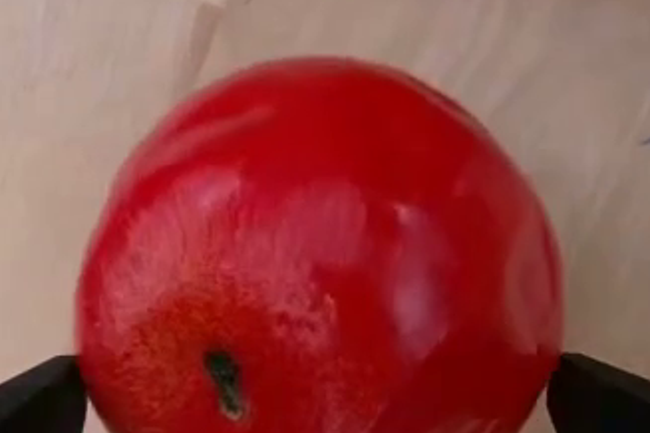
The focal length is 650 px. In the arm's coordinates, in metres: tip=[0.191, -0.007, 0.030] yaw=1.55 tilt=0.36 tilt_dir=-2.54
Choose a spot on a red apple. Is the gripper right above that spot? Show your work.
Red apple: pixel (315, 298)
Where the gripper would land: (315, 386)
Offset right in the image ≈ 0.003 m
Offset up in the image ≈ 0.017 m
Image right, in the arm's axes = (cos(yaw), sin(yaw)) = (cos(1.55), sin(1.55)) = (0.021, 1.000)
Image up, in the arm's axes = (-sin(yaw), cos(yaw)) = (-1.000, 0.021)
Move = offset right × image right + offset up × image up = 0.003 × (0.021, 1.000) + 0.017 × (-1.000, 0.021) = (-0.017, 0.003) m
Target = tip + move = (0.191, -0.007) + (-0.017, 0.003) = (0.174, -0.004) m
Length of the move = √((-0.017)² + 0.003²) = 0.017 m
Lined up (within 0.02 m)? 0.017 < 0.02, so yes
